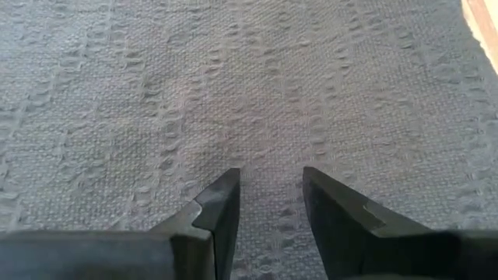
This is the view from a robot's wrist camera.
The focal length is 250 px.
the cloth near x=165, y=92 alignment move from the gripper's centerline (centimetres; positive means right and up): -5, +3
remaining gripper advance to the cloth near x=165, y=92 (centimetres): 3
